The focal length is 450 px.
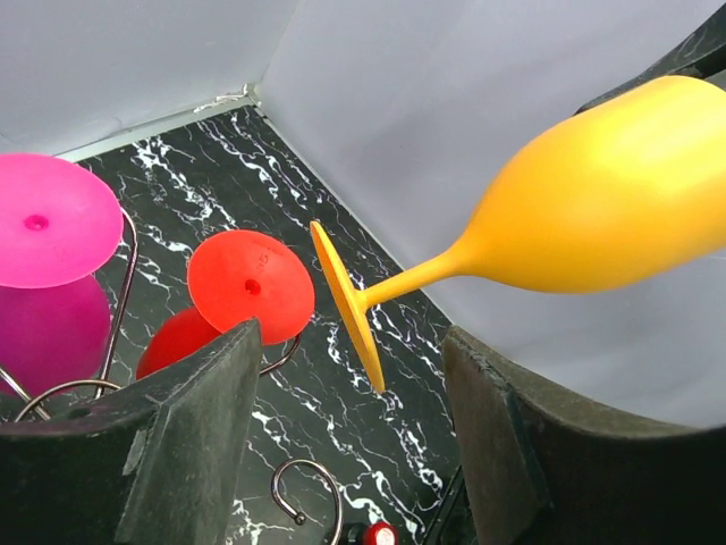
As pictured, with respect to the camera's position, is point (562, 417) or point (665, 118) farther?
point (665, 118)

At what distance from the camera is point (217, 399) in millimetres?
103

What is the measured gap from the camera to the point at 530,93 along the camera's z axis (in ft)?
2.048

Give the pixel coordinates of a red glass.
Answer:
(250, 285)

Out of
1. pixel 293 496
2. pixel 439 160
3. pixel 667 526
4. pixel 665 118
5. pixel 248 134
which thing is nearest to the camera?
pixel 667 526

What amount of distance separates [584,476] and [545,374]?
0.877 metres

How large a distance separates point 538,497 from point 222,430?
0.072 meters

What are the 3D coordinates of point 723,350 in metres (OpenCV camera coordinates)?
(0.544, 0.111, 0.649)

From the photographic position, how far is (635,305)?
2.270 ft

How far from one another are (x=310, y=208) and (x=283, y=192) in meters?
0.055

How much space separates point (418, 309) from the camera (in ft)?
2.667

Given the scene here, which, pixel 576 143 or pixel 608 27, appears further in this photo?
pixel 608 27

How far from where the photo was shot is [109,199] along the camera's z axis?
0.759ft

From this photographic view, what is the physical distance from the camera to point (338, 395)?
64.1cm

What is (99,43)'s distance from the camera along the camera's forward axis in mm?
534

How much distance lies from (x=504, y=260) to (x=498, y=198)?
0.026 m

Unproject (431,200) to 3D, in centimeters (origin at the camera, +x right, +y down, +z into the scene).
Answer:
(13.4, -13.0, 77.6)

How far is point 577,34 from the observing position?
0.563 m
